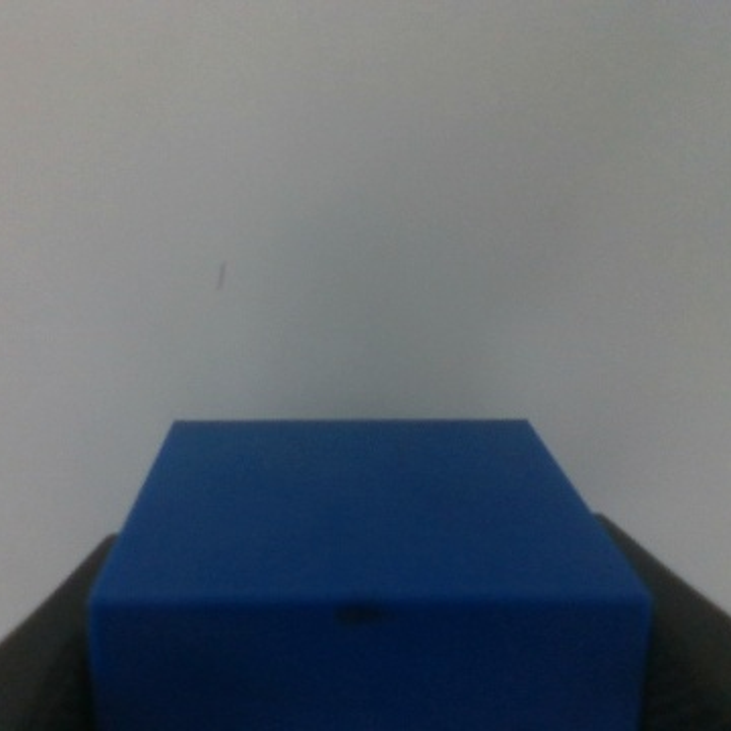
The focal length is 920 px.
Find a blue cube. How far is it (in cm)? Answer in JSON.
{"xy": [366, 577], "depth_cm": 9.8}
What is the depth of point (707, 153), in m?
0.15
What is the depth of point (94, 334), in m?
0.15
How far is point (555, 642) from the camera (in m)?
0.09
